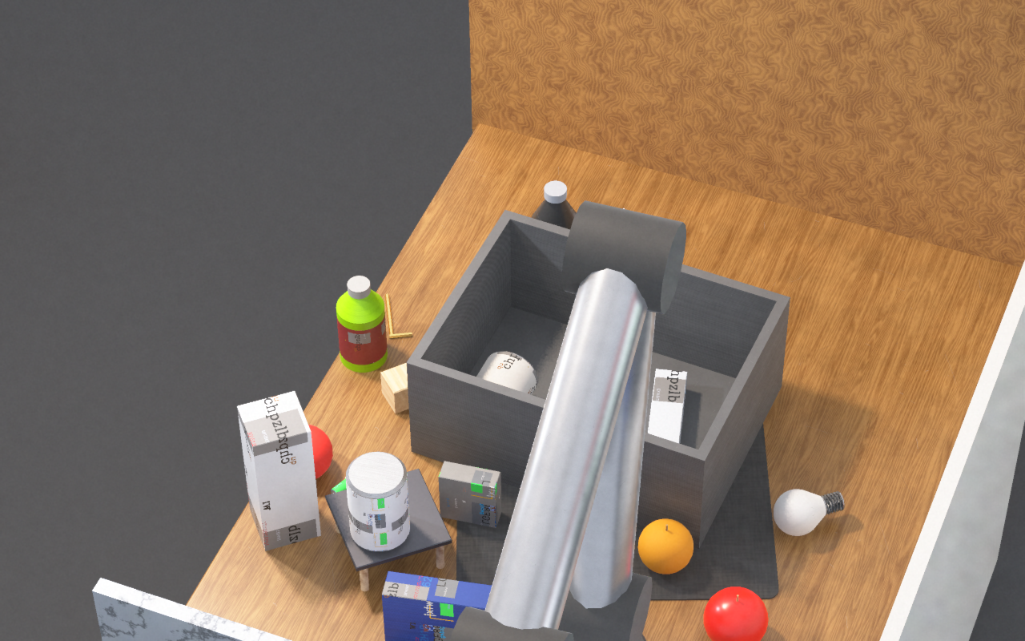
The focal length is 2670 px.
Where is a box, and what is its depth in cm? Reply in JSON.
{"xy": [279, 470], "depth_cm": 325.4}
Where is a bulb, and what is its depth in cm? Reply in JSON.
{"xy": [804, 510], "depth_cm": 332.2}
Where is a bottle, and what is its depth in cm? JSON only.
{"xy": [361, 327], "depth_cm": 349.7}
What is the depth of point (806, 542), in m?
3.354
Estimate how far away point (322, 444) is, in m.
3.396
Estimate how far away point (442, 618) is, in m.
3.198
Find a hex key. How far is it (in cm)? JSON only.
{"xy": [390, 321], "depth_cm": 361.7}
